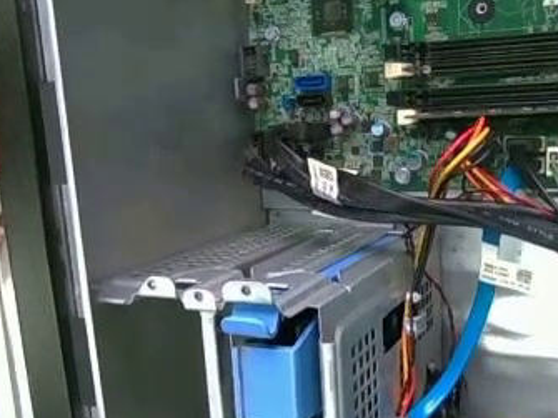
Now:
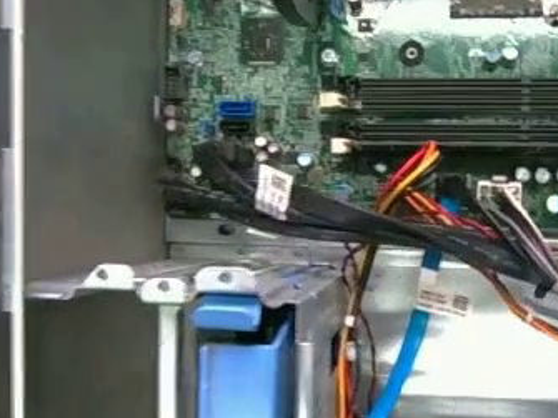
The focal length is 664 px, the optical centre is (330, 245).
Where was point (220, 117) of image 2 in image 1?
[298, 91]
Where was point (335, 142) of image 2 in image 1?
[400, 114]
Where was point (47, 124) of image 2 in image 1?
[111, 144]
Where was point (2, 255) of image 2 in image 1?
[72, 272]
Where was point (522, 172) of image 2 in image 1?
out of view
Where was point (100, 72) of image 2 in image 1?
[168, 75]
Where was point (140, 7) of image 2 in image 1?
out of view
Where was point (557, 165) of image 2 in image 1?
out of view
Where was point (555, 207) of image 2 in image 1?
out of view
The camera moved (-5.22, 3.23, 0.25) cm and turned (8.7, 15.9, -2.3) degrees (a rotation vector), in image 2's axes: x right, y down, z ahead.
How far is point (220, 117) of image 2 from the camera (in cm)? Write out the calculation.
Match in image 1: (298, 91)
Lens distortion: small
Corrected for the turn = (298, 91) rotated by (-8.7, -15.9, 2.3) degrees = (113, 185)
Disparity in x = 113 − 220 = -107 px
Pixels from centre = 113 − 330 = -217 px
Depth = (focal length × move right − pixels from centre × move ahead) ÷ disparity = (664 × (-5.22) − (-217) × 0.25) ÷ (-107) = (-3466.08 − (-54.25)) ÷ (-107) = -3411.83 ÷ (-107) = 31.9 cm
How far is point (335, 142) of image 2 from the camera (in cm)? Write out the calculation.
Match in image 1: (400, 114)
Lens distortion: small
Corrected for the turn = (400, 114) rotated by (-8.7, -15.9, 2.3) degrees = (218, 216)
Disparity in x = 218 − 335 = -117 px
Pixels from centre = 218 − 330 = -112 px
Depth = (focal length × move right − pixels from centre × move ahead) ÷ disparity = (664 × (-5.22) − (-112) × 0.25) ÷ (-117) = (-3466.08 − (-28)) ÷ (-117) = -3438.08 ÷ (-117) = 29.4 cm
